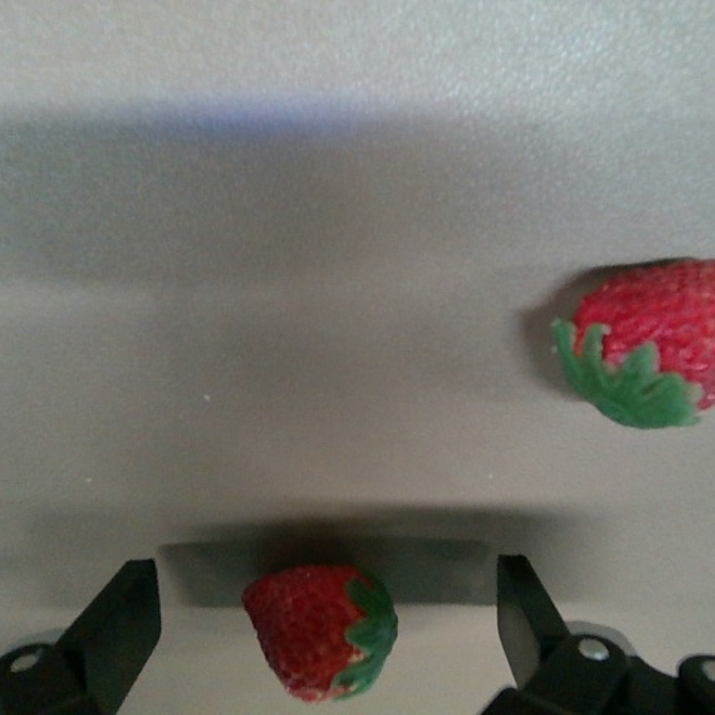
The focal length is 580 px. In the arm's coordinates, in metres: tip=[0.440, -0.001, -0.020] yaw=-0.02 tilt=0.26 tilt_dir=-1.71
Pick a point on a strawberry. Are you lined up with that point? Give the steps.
Strawberry: at (650, 349)
Going straight down, the gripper lands at: (329, 569)
Gap right in the image: about 0.061 m
Gap up in the image: about 0.080 m
Image right, in the arm's axes = (cos(yaw), sin(yaw)) = (cos(-0.02), sin(-0.02)) = (1.000, -0.020)
Image up, in the arm's axes = (-sin(yaw), cos(yaw)) = (0.020, 1.000)
Move = gap right * image right + gap up * image up = 0.061 * (1.000, -0.020) + 0.080 * (0.020, 1.000) = (0.063, 0.079) m
Target = tip + move = (0.440, -0.001) + (0.063, 0.079) = (0.503, 0.078) m
Distance to move = sqrt(0.063^2 + 0.079^2) = 0.101 m
Lined up (within 0.02 m)? 0.101 >= 0.02, so no
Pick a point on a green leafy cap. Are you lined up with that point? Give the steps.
Green leafy cap: at (636, 395)
Going straight down, the gripper lands at: (329, 569)
Gap right in the image: about 0.061 m
Gap up in the image: about 0.071 m
Image right, in the arm's axes = (cos(yaw), sin(yaw)) = (cos(-0.02), sin(-0.02)) = (1.000, -0.020)
Image up, in the arm's axes = (-sin(yaw), cos(yaw)) = (0.020, 1.000)
Move = gap right * image right + gap up * image up = 0.061 * (1.000, -0.020) + 0.071 * (0.020, 1.000) = (0.062, 0.070) m
Target = tip + move = (0.440, -0.001) + (0.062, 0.070) = (0.502, 0.069) m
Distance to move = sqrt(0.062^2 + 0.070^2) = 0.094 m
Lined up (within 0.02 m)? 0.094 >= 0.02, so no
